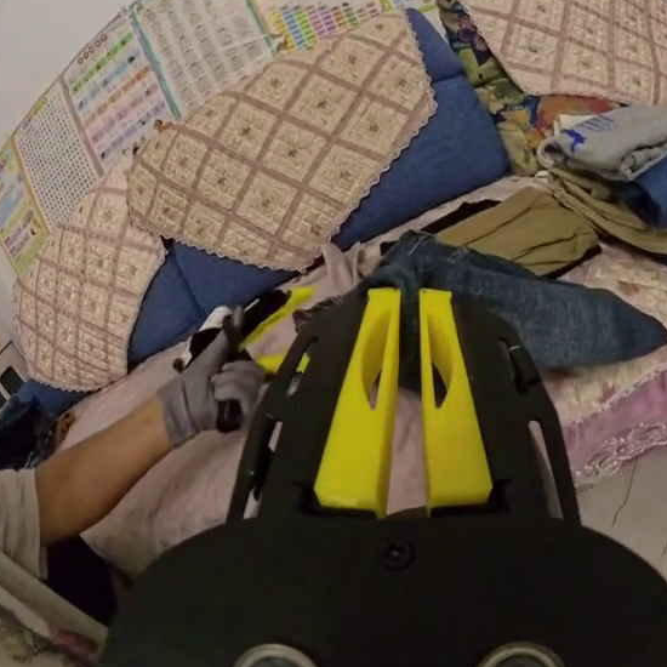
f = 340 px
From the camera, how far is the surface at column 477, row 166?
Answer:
1013 millimeters
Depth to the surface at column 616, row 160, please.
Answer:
349 millimeters
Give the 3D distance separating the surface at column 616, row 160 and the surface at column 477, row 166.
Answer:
739 millimeters
